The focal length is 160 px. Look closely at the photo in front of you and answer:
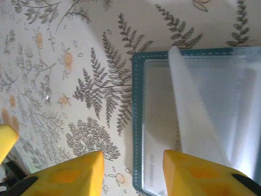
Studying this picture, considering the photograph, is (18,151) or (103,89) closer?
(103,89)

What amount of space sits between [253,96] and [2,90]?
345 mm

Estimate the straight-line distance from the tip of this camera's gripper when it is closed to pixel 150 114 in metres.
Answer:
0.033

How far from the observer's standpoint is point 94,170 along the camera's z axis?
0.240 feet

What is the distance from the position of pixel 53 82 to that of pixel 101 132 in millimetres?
84

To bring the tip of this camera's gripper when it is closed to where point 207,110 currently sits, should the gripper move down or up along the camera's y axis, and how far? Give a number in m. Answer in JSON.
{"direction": "up", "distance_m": 0.028}

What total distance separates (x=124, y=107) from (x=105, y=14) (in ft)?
0.240

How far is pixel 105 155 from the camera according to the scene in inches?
5.72

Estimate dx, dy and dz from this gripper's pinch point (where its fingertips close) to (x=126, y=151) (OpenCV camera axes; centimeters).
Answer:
(-0.5, 0.8, 3.6)

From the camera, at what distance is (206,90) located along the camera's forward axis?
0.089m

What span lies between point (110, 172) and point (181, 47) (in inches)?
4.77

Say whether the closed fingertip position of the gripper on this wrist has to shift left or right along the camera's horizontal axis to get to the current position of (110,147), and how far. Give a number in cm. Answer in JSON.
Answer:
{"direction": "left", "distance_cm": 2.0}

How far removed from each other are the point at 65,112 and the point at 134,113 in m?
0.091

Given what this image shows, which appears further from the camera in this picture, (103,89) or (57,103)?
(57,103)

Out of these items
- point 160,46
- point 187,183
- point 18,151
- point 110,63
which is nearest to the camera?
point 187,183

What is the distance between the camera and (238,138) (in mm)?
83

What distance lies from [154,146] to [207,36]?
7.7cm

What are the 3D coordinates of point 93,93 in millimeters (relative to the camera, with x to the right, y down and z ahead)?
(-34, -4, 142)

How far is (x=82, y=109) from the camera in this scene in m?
0.154

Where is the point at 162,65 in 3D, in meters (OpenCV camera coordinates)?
(0.020, -0.021, 0.101)

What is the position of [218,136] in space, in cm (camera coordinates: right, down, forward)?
(4.8, 2.1, 8.8)

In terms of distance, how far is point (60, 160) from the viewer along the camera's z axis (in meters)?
0.194

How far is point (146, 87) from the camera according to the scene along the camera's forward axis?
0.361 feet

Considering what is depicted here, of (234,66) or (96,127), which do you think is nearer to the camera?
(234,66)

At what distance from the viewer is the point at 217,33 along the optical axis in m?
0.082

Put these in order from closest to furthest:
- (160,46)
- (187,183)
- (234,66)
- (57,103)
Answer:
(187,183) < (234,66) < (160,46) < (57,103)

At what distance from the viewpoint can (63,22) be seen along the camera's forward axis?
0.152 metres
